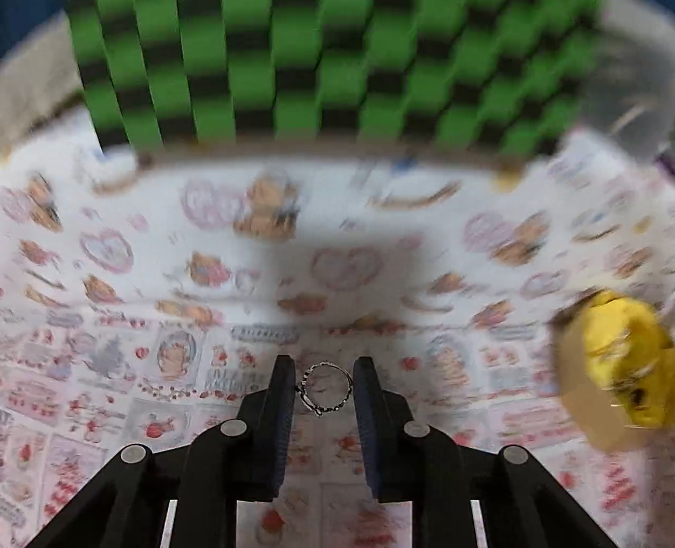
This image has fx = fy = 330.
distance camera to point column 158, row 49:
69mm.
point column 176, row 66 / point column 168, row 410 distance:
173mm.
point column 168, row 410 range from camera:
162mm.
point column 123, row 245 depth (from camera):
148mm.
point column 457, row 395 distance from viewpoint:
185mm.
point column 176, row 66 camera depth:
75mm.
